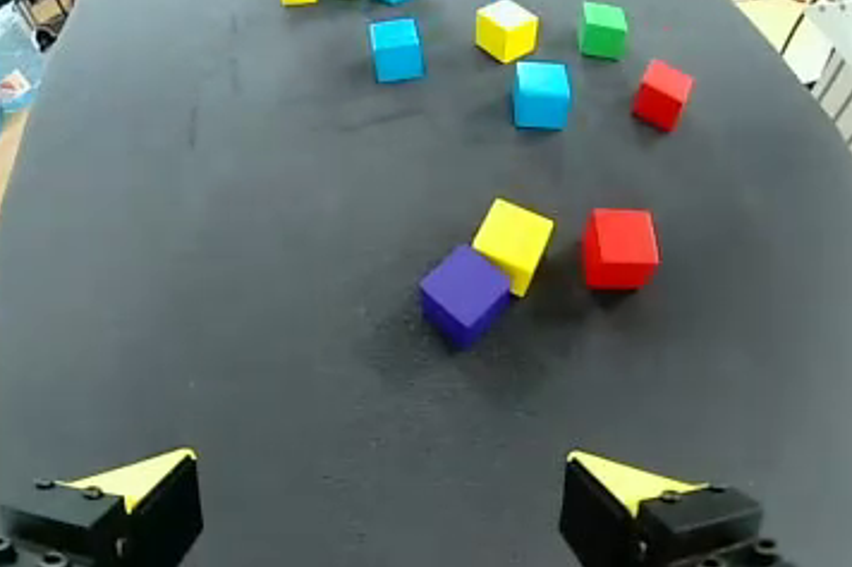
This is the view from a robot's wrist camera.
The red cube at (x=621, y=247) and the blue cube at (x=539, y=99): which is further from the camera?
the blue cube

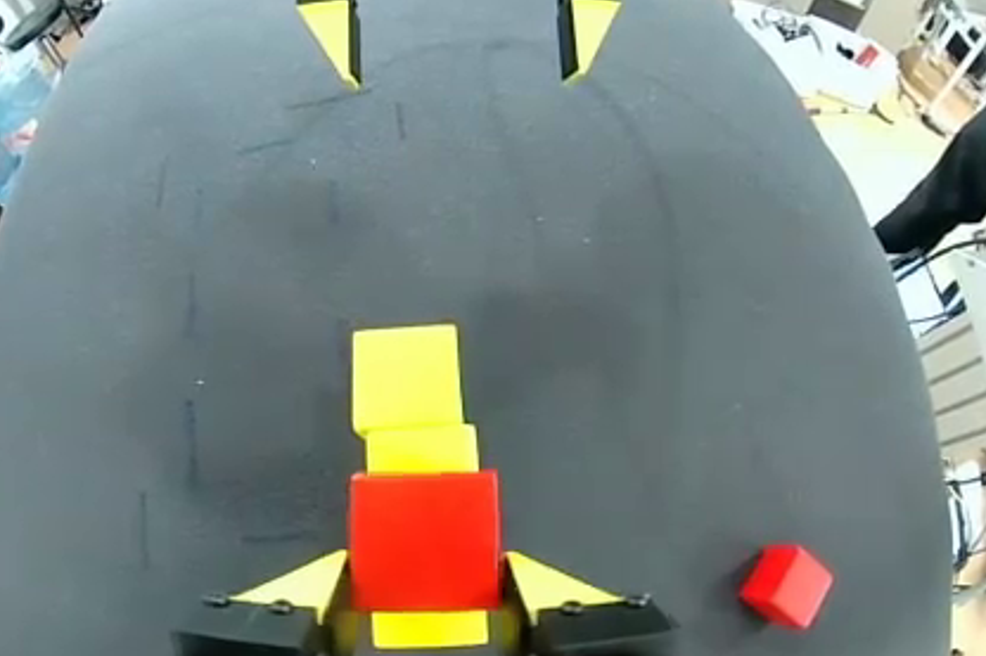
The yellow cube at (x=406, y=370) and the red cube at (x=427, y=548): which is further from the camera?
the yellow cube

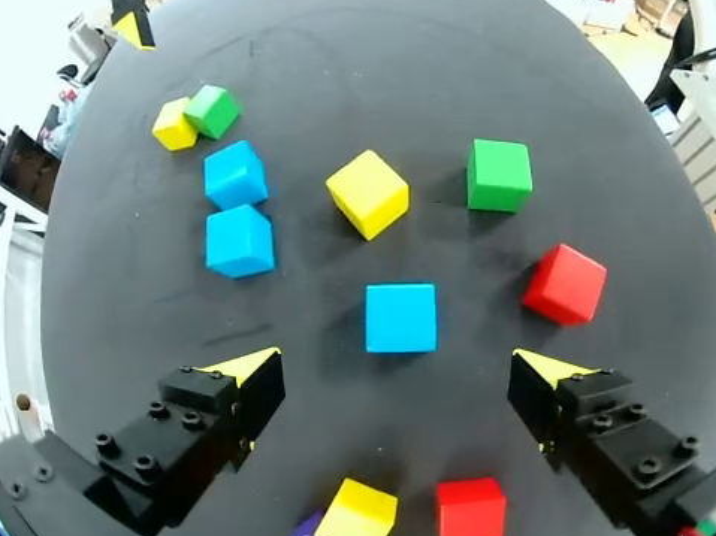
The yellow cube at (x=366, y=188) and the red cube at (x=565, y=288): which is further from the camera?
the yellow cube

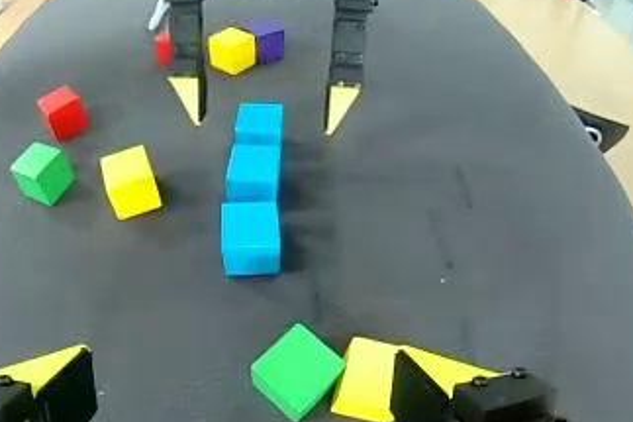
The blue cube at (x=251, y=222) and the red cube at (x=63, y=112): which is further from the camera?
the red cube

